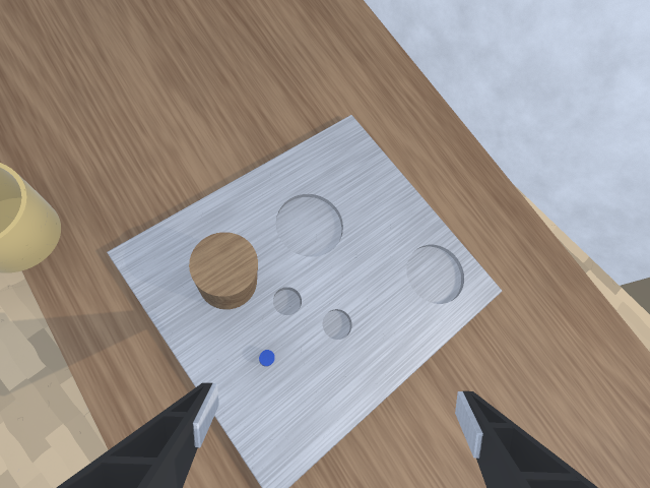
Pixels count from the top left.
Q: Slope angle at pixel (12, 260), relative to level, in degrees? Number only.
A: 88
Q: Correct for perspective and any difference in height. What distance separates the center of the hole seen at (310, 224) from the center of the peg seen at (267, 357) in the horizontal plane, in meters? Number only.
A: 0.097
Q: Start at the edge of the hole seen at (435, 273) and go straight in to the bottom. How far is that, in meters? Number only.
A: 0.005
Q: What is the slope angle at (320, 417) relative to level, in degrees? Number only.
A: 0
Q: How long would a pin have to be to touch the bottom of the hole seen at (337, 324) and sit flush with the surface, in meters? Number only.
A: 0.005
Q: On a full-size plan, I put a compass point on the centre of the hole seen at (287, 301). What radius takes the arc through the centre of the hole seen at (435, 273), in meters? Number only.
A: 0.110
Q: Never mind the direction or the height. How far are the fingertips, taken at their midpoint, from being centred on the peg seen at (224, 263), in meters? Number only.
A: 0.086
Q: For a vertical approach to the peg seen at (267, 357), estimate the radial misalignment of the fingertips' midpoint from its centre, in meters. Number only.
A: 0.030
